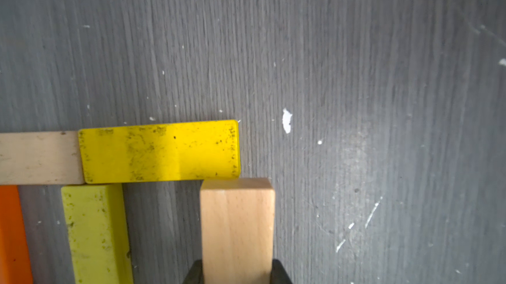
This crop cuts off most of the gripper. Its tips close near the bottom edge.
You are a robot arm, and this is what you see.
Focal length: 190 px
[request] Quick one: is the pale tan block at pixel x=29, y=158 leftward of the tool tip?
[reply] yes
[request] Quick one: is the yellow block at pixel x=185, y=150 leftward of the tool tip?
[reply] yes
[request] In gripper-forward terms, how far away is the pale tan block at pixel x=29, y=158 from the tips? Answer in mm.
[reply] 40 mm
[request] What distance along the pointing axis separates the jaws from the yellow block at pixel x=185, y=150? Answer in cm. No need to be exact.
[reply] 3 cm
